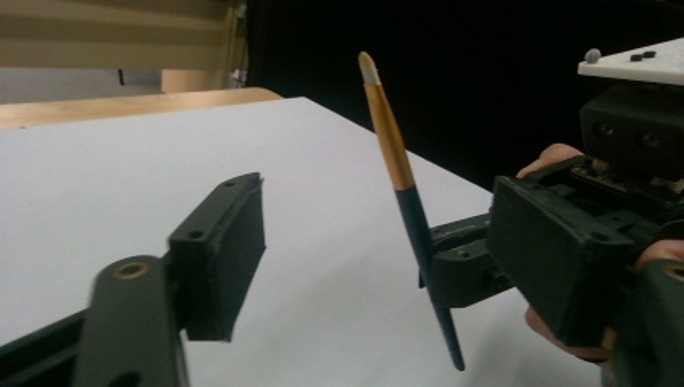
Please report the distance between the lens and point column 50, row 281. I'd estimate 0.202 metres.
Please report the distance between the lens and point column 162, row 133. I'd estimate 0.382 metres.
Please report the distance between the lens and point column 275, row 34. I'd estimate 1.406 metres.
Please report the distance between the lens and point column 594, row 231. I'd estimate 0.071 metres.
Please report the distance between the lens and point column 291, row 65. I'd estimate 1.390 metres.
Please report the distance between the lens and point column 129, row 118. I'd estimate 0.389 metres.
